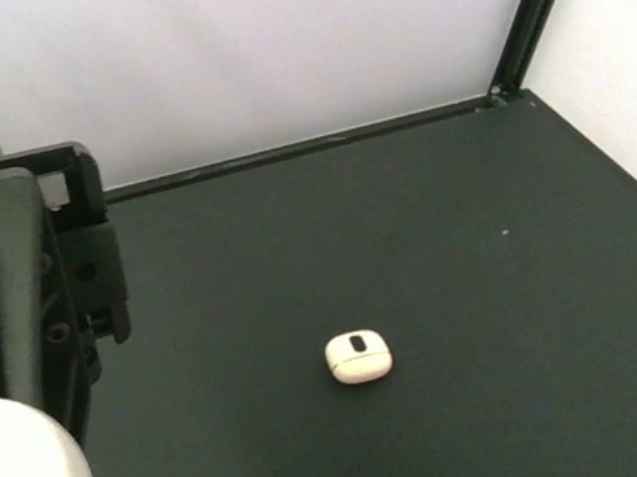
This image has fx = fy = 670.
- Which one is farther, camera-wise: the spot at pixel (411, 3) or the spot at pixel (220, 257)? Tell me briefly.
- The spot at pixel (411, 3) is further away.
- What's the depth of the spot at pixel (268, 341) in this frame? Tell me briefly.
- Depth: 0.602 meters.
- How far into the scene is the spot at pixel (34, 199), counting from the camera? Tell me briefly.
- The camera is 0.155 meters from the spot at pixel (34, 199).
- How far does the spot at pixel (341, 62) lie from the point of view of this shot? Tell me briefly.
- Maybe 0.823 meters.
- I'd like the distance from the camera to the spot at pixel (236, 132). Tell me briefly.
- It's 0.820 meters away.
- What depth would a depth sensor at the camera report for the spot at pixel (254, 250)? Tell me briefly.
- About 0.676 meters.
